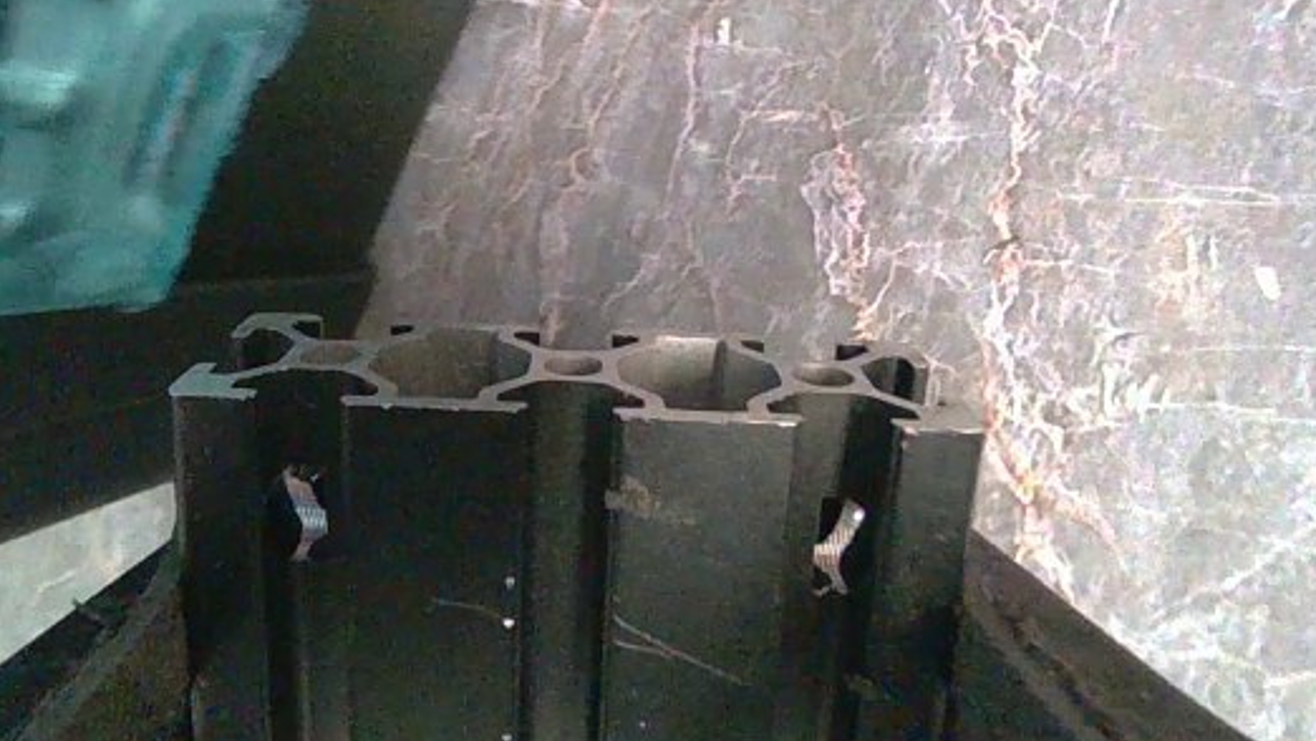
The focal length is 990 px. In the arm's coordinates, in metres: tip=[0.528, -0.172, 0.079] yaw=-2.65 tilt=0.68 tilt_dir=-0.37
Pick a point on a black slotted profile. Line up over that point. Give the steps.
Black slotted profile: pixel (573, 616)
Where the gripper would land: (583, 618)
Offset right in the image ≈ 0.010 m
Offset up in the image ≈ 0.007 m
Image right, in the arm's axes = (cos(yaw), sin(yaw)) = (cos(-2.65), sin(-2.65)) = (-0.882, -0.472)
Image up, in the arm's axes = (-sin(yaw), cos(yaw)) = (0.472, -0.882)
Move = offset right × image right + offset up × image up = 0.010 × (-0.882, -0.472) + 0.007 × (0.472, -0.882) = (-0.006, -0.011) m
Target = tip + move = (0.528, -0.172) + (-0.006, -0.011) = (0.522, -0.183) m
Distance to move = √((-0.006)² + (-0.011)²) = 0.013 m
Lined up to begin with (within 0.02 m)? 0.013 < 0.02, so yes
